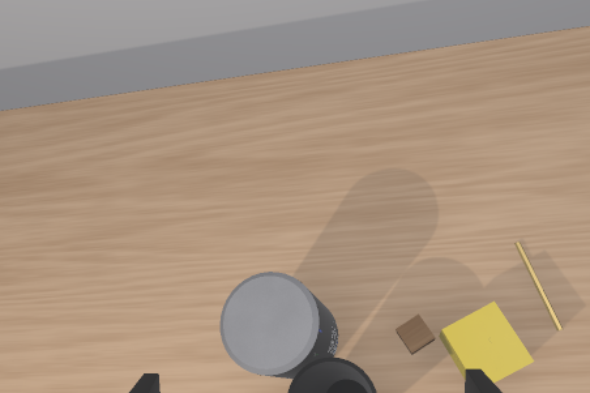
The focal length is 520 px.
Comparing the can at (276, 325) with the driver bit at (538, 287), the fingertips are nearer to the can.
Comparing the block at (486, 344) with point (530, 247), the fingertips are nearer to the block at (486, 344).
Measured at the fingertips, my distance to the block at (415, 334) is 28.1 cm.
